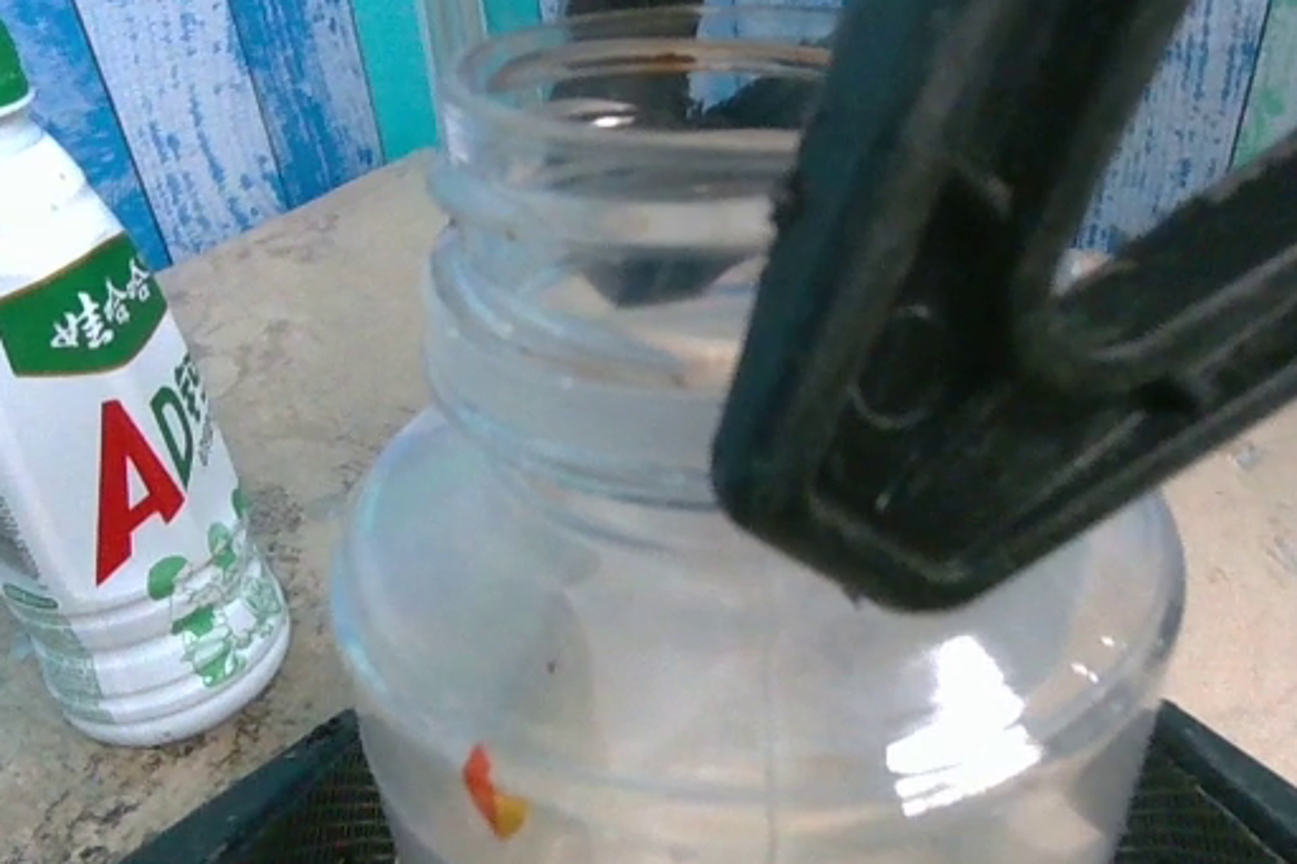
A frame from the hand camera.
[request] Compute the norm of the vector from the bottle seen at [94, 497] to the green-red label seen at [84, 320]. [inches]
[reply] 1.8in.
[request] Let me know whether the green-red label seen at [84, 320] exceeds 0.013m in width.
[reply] Yes.
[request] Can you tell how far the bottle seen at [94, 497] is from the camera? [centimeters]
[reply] 24.6cm.
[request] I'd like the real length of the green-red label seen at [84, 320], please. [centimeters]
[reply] 3.9cm.
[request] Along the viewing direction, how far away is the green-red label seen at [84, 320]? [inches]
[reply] 9.1in.
